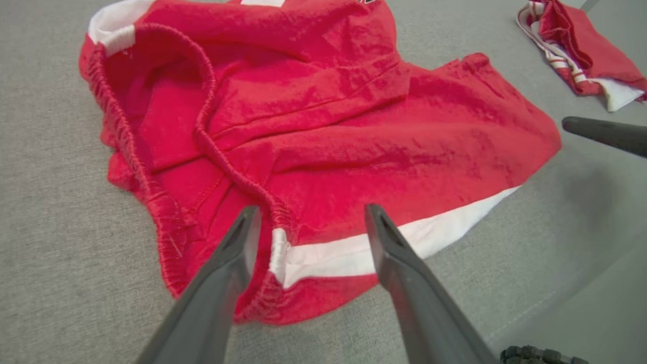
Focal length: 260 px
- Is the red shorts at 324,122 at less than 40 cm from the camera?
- yes
